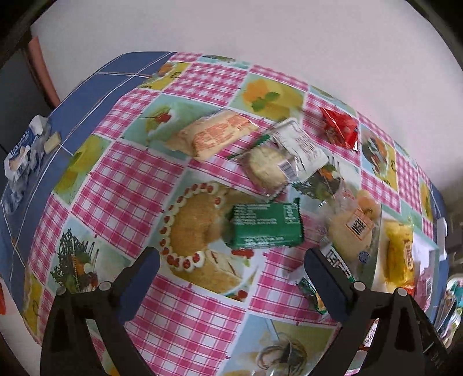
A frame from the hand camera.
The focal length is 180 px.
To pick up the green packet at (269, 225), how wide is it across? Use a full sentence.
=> The green packet at (269, 225) is approximately 0.042 m in width.
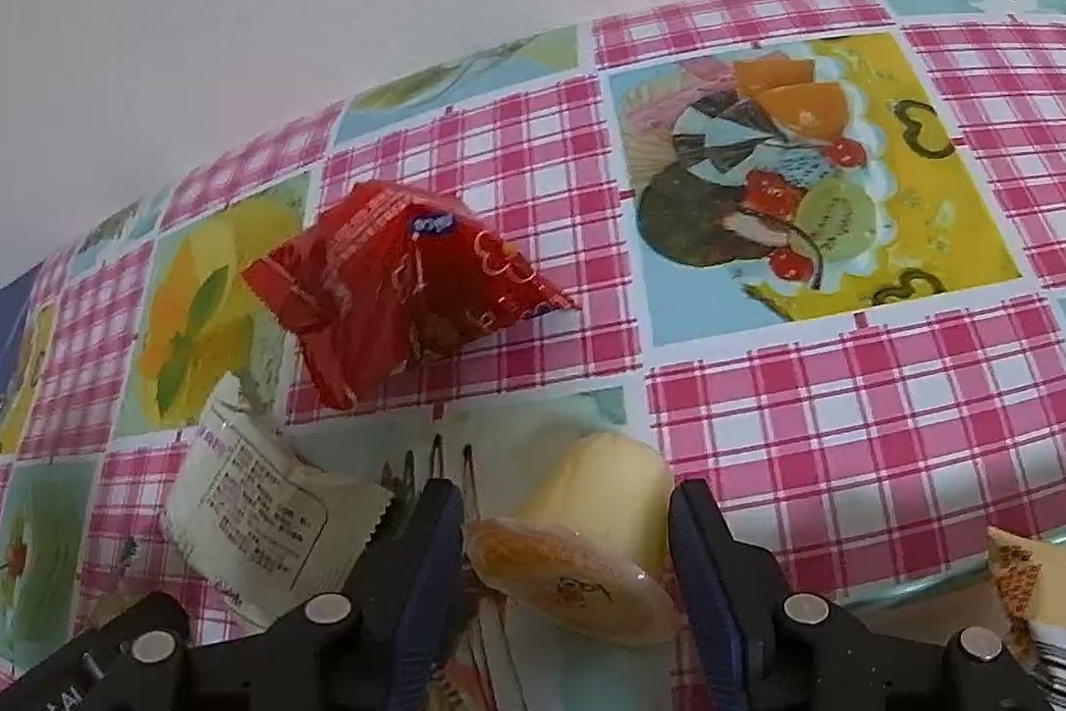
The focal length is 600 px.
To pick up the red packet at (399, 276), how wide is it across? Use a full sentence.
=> The red packet at (399, 276) is approximately 0.059 m in width.
